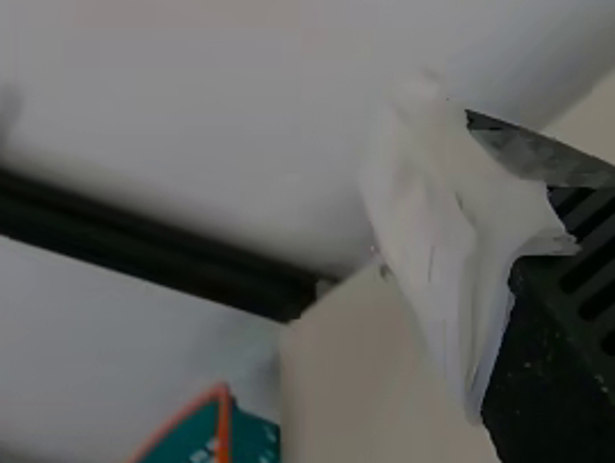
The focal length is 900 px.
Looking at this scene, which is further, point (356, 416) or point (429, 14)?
point (356, 416)

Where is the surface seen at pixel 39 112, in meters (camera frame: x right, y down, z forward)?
(-0.215, -0.094, 0.695)

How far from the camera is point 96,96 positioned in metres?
0.68

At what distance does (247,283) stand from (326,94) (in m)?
0.23

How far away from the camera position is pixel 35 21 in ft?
2.01

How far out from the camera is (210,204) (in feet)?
2.62

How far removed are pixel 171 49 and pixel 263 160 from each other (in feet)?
0.47

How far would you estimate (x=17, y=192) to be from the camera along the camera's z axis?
2.418ft

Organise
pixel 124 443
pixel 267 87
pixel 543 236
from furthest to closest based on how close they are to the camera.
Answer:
pixel 124 443 → pixel 267 87 → pixel 543 236

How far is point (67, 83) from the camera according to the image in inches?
26.28

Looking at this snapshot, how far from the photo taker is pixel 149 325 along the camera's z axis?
978 millimetres

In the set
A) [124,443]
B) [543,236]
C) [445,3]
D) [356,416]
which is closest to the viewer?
[543,236]

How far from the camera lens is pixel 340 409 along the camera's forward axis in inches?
29.82

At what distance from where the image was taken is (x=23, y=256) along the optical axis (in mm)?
865

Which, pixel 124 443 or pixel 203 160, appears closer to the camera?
pixel 203 160

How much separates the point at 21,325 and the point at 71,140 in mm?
340

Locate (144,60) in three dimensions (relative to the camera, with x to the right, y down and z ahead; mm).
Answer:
(-121, -127, 649)

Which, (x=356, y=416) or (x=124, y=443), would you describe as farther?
(x=124, y=443)

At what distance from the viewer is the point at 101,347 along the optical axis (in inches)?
40.43

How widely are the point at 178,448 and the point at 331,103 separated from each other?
0.43m

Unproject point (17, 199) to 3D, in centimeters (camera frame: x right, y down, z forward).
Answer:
(-24.6, -2.6, 73.6)

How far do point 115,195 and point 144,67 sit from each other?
0.552 feet

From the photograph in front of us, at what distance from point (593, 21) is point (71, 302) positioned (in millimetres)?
586
